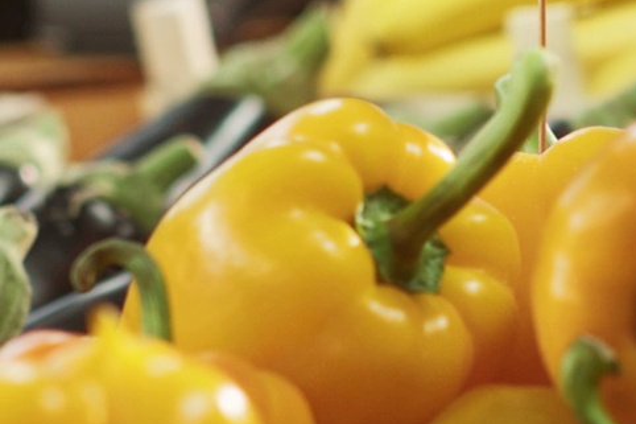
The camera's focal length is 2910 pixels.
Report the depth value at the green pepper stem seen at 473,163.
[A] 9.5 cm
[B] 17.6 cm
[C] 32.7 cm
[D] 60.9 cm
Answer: [D] 60.9 cm
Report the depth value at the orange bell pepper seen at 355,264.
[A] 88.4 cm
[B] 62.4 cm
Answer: [B] 62.4 cm
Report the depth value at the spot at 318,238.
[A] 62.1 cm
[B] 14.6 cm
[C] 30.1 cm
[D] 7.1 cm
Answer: [A] 62.1 cm
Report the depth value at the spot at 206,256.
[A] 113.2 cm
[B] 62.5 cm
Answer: [B] 62.5 cm
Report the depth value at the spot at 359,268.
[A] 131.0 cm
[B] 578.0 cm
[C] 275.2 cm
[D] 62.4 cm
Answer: [D] 62.4 cm
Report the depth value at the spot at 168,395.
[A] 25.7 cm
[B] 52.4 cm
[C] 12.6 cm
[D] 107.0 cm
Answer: [B] 52.4 cm
